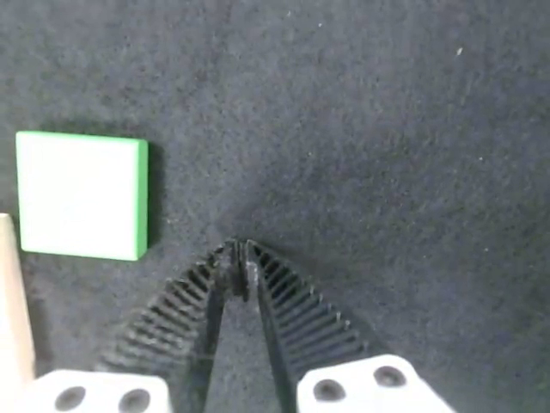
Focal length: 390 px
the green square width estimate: 37mm.
